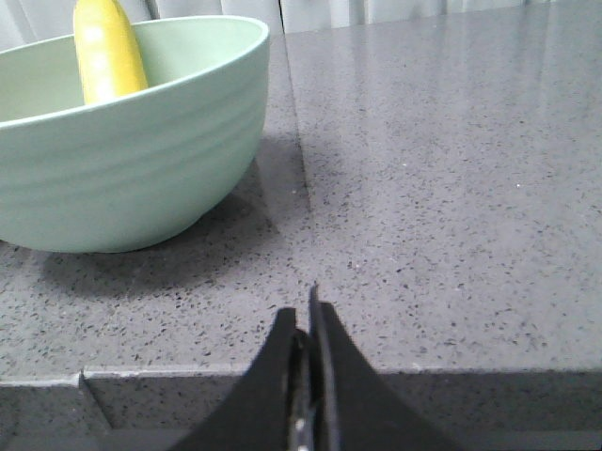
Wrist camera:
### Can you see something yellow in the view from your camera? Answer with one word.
Yes

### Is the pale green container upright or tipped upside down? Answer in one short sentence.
The pale green container is upright.

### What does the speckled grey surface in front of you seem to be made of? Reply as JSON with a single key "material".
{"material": "stone"}

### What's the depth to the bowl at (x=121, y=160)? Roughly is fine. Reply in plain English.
Relative to the camera, the bowl at (x=121, y=160) sits at a depth of 7 inches.

